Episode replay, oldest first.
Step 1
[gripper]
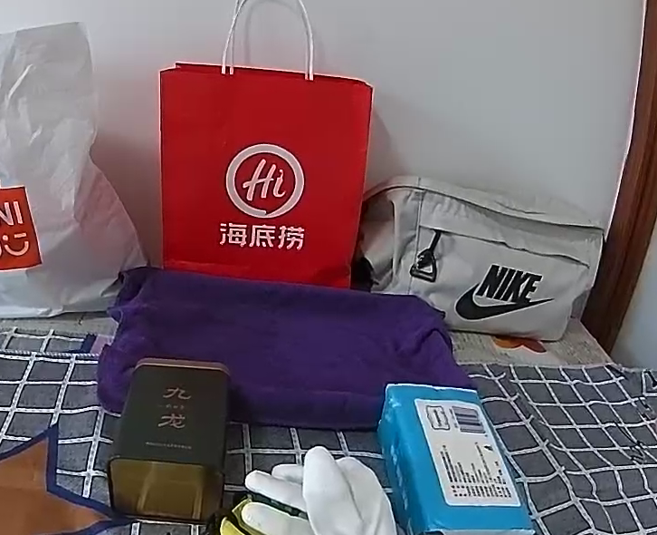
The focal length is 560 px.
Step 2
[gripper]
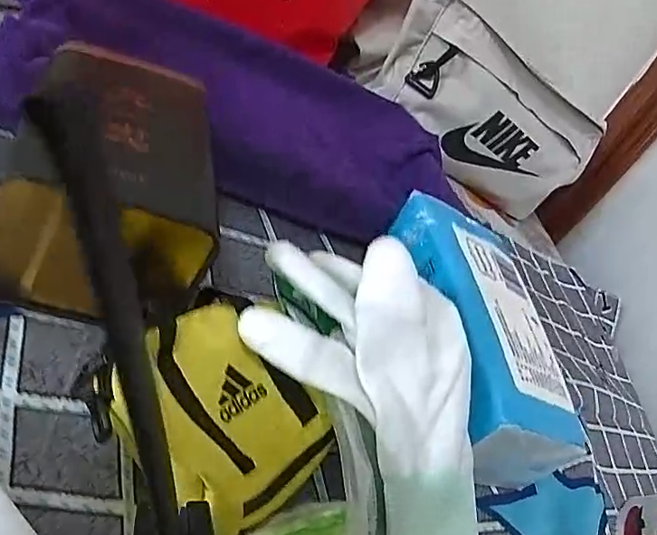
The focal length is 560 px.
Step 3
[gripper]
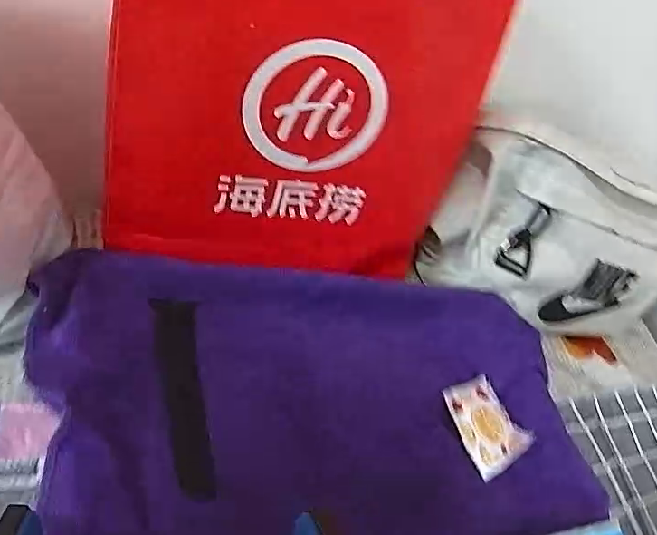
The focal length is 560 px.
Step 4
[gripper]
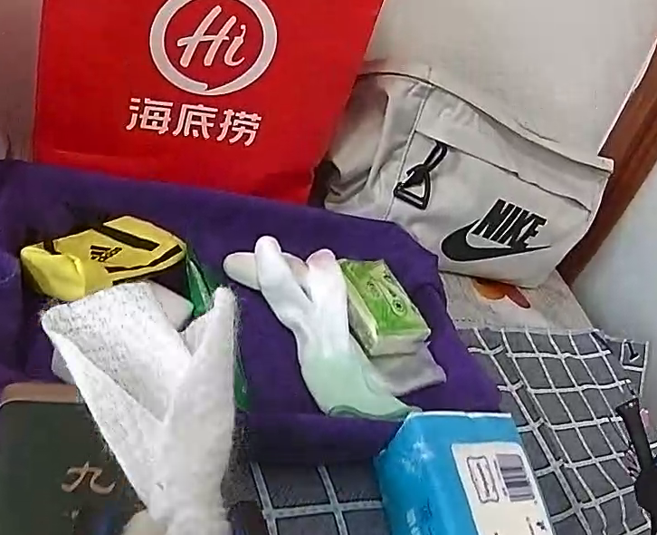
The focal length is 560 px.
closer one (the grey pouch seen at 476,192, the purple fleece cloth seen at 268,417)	The purple fleece cloth
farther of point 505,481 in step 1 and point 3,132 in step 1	Point 3,132 in step 1
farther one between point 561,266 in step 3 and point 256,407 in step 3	Point 561,266 in step 3
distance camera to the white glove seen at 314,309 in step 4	36.1cm
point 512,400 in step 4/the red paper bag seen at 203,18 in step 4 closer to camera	The red paper bag seen at 203,18 in step 4
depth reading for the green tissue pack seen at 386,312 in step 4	38.3cm
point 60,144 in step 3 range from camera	37.6cm
